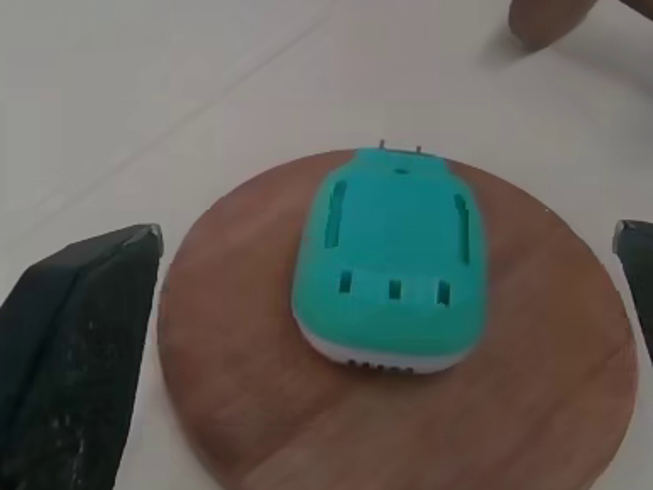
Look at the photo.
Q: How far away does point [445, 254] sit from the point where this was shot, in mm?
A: Approximately 175 millimeters.
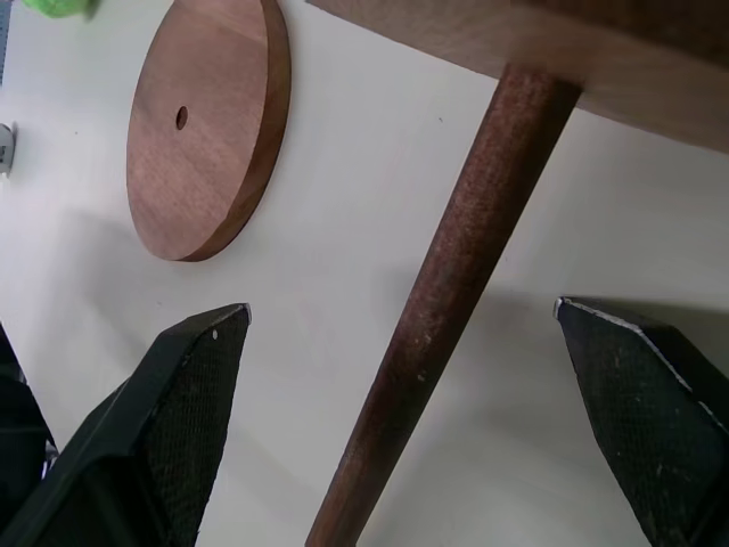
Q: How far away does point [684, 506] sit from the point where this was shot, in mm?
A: Approximately 62 millimeters.
